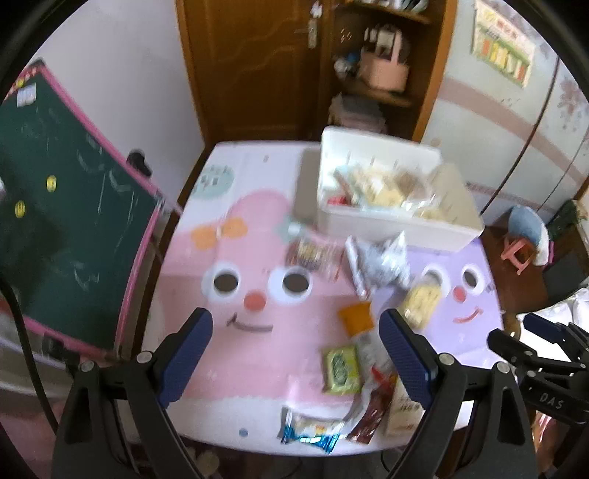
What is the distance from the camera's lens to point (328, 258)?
1.231 ft

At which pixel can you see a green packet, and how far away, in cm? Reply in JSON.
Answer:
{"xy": [341, 368], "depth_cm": 26.7}

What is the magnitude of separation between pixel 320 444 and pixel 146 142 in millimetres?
1290

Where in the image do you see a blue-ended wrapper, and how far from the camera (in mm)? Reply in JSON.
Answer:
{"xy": [311, 432], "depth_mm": 216}

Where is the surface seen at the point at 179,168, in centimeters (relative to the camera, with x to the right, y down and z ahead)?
(-72.7, -51.6, 125.0)

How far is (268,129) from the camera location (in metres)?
1.49

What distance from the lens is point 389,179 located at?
1.464 feet

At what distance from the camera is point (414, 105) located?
2.353 feet

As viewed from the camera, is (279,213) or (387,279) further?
(279,213)

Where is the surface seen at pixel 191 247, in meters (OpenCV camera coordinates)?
(-0.186, -0.004, 0.388)

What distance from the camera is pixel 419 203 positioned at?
16.25 inches

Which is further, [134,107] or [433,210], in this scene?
[134,107]

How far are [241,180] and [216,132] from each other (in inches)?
52.69

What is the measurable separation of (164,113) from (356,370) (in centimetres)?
141.4

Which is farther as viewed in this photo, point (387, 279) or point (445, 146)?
point (445, 146)

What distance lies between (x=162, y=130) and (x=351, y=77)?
3.419ft

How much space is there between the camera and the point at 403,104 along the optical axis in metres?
0.73

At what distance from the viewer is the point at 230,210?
0.43 meters

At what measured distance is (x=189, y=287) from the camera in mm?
346

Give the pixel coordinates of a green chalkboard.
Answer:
(66, 206)
